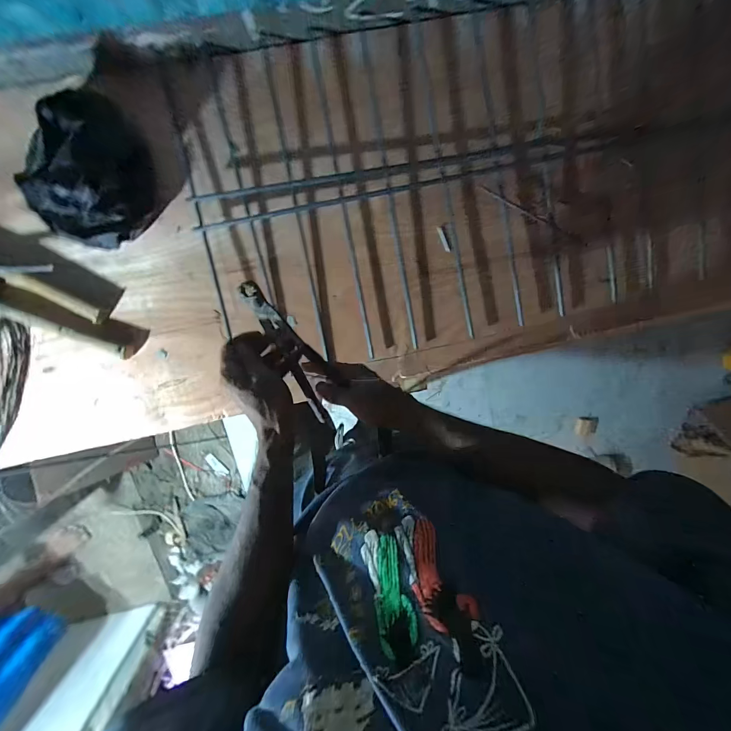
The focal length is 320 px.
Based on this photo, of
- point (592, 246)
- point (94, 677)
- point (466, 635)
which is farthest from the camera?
point (94, 677)

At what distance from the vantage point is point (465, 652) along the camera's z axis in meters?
0.170

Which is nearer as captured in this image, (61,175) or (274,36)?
(61,175)

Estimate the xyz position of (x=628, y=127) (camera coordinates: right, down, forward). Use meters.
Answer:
(0.606, -0.548, 0.727)

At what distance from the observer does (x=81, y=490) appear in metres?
1.227

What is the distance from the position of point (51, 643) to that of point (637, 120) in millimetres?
2509

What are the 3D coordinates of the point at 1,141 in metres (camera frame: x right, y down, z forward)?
(-0.680, -0.420, 0.591)

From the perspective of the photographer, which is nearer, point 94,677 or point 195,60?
point 195,60

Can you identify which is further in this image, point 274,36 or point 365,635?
point 274,36

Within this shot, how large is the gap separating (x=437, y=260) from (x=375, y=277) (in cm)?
13.2

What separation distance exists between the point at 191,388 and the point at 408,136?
0.656m

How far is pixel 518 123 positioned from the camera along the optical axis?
62.0 cm

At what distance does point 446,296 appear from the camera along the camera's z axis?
65.2 cm

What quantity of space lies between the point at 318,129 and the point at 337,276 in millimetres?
270

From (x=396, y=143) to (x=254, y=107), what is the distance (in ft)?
0.884

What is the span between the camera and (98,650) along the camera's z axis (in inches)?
51.87

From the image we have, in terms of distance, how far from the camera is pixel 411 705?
0.521ft

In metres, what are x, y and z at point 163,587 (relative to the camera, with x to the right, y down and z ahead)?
(-0.986, 1.085, 1.541)

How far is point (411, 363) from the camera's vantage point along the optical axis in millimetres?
677

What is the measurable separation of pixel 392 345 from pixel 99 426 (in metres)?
0.611

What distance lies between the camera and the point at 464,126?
0.615 metres

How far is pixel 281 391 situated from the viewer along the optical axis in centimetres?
40.8

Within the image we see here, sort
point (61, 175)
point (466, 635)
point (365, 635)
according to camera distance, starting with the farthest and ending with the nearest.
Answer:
1. point (61, 175)
2. point (365, 635)
3. point (466, 635)
